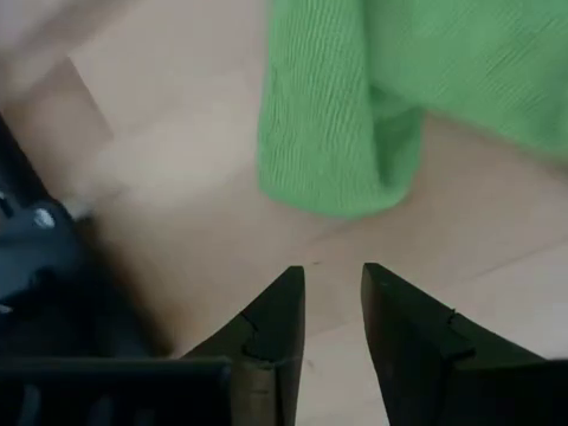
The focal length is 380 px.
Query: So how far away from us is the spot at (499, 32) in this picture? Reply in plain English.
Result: Seen from the camera, the spot at (499, 32) lies at a depth of 5.3 inches.
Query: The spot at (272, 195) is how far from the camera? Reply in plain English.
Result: The spot at (272, 195) has a depth from the camera of 6.5 inches.
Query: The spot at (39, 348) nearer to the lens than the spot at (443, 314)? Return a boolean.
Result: False
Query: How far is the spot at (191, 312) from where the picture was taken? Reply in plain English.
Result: The spot at (191, 312) sits 7.8 inches from the camera.
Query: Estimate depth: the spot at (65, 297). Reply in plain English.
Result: Looking through the camera, the spot at (65, 297) is about 7.4 inches away.
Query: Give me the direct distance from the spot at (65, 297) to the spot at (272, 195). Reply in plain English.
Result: The Euclidean distance from the spot at (65, 297) to the spot at (272, 195) measures 4.6 inches.
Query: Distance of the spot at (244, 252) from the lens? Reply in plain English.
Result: Looking through the camera, the spot at (244, 252) is about 7.4 inches away.
